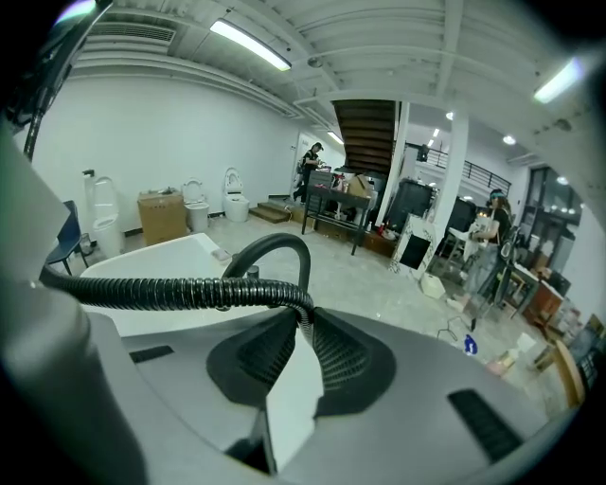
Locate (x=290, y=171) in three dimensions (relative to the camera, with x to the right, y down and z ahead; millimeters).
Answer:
(-452, -1983, 3878)

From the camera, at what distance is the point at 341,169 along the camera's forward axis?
3.025 m

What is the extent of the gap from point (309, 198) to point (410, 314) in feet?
6.604

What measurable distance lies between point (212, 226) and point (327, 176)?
225.1 cm

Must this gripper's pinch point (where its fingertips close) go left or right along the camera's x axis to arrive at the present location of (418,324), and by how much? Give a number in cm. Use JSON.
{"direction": "right", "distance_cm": 105.2}

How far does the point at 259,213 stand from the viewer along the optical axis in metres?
2.906

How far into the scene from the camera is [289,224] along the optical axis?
2850 millimetres

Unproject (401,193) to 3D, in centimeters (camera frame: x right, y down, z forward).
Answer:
(157.5, -76.8, 202.5)

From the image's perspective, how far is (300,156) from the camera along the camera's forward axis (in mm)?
3965

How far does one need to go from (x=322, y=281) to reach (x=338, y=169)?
2.691 meters

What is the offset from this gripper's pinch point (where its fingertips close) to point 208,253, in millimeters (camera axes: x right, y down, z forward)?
(-444, 7, 482)

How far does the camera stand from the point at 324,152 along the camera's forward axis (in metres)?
4.873

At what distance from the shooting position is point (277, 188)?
3727mm

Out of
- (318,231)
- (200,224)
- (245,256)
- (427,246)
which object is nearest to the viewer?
(245,256)

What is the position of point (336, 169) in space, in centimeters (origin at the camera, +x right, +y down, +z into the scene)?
(71.3, -166.0, 307.5)

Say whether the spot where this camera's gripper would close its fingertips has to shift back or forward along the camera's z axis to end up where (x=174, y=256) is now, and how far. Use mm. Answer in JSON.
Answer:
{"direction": "forward", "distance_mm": 497}

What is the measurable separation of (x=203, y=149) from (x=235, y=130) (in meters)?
0.748

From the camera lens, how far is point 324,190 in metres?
2.036

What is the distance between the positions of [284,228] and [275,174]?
177.9 centimetres

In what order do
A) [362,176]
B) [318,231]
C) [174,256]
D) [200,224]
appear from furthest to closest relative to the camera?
[318,231] → [362,176] → [200,224] → [174,256]

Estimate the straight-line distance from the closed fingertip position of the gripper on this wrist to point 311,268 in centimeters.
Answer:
153.9

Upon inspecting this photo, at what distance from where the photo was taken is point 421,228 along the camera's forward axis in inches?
56.71

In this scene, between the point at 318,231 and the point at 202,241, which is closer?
the point at 202,241

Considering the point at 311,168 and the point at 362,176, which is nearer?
the point at 362,176

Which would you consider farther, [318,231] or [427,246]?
[318,231]

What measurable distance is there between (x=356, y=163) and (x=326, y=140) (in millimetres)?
1934

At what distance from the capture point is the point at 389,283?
1.528 meters
